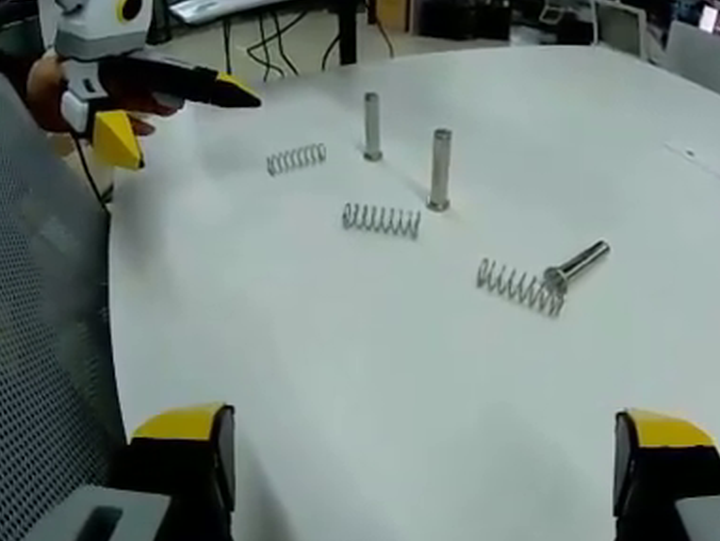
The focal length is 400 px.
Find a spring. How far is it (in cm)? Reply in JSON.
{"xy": [524, 289], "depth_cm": 22.7}
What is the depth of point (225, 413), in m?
0.103
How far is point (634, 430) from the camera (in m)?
0.085
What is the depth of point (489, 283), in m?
0.230
